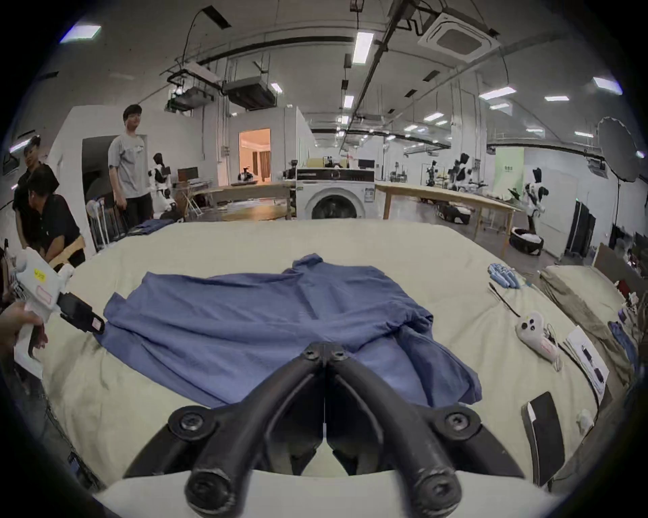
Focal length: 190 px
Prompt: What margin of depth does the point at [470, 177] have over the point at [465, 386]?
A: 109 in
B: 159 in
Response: A

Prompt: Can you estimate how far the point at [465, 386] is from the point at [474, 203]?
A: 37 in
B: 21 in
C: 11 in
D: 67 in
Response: D

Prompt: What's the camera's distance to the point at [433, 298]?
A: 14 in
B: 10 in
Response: A

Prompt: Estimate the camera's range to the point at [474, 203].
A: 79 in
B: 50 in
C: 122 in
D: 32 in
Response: B

